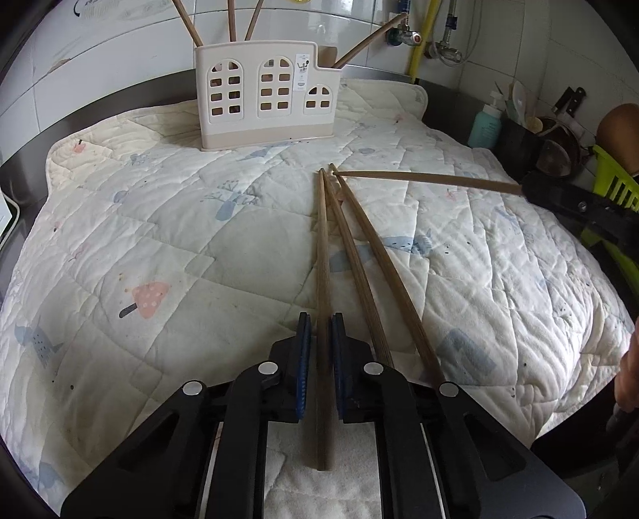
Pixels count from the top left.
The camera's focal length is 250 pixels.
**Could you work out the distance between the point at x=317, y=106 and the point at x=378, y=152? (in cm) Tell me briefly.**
I'd say 10 centimeters.

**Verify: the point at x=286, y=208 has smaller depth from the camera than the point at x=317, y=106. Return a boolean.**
true

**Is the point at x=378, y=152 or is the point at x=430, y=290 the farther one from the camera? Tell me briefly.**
The point at x=378, y=152, I'd say.

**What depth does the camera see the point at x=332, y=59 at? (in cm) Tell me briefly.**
27 centimeters.

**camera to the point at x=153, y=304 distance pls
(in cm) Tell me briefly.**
Close to 12 centimeters.

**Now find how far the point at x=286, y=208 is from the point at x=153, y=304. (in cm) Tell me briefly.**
Around 12 centimeters, point to point.

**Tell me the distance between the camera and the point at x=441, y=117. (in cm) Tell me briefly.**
The camera is 52 centimeters from the point at x=441, y=117.

